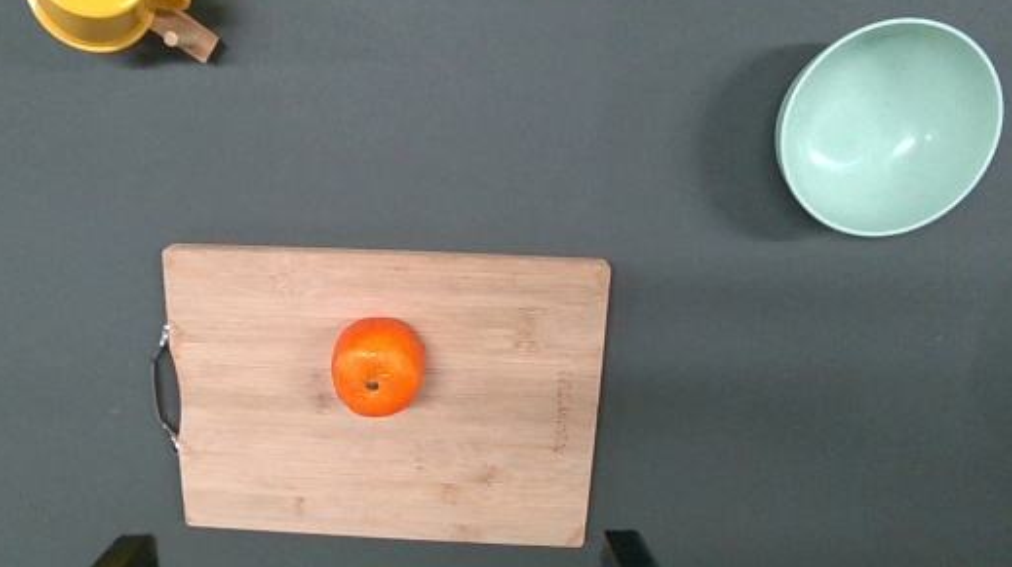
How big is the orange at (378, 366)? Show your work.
Actual size ≈ 6.9 cm
Opposite edges: (378, 318), (378, 415)
Size in pixels = 415 - 318 = 97 px
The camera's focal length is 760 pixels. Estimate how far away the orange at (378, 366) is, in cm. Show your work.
Distance = focal length · actual size / size in pixels = 760 · 6.9 / 97 = 54.1 cm
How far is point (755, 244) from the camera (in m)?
0.548
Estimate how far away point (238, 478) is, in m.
0.614
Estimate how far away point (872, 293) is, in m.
0.553
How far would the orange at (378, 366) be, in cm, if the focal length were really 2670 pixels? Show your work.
Distance = focal length · actual size / size in pixels = 2670 · 6.9 / 97 = 189.9 cm
